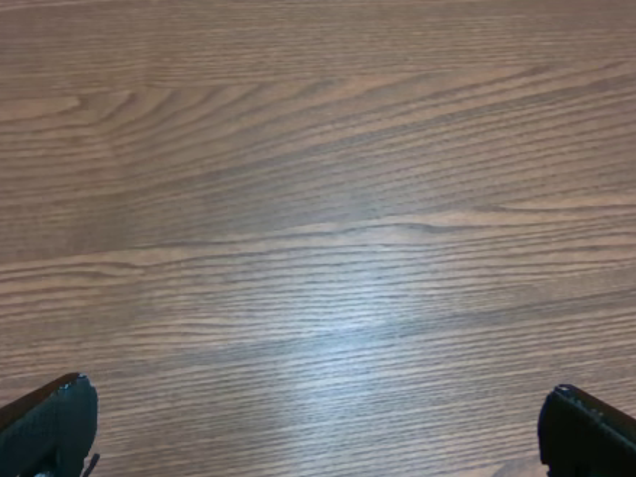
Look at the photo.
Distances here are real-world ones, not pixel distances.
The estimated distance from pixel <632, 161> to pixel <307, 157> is 254 mm.
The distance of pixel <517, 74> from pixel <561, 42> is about 60 mm.
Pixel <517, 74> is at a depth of 382 mm.
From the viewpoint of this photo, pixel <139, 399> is 271 mm away.
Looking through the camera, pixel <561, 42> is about 399 mm away.
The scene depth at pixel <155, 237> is 305 mm.
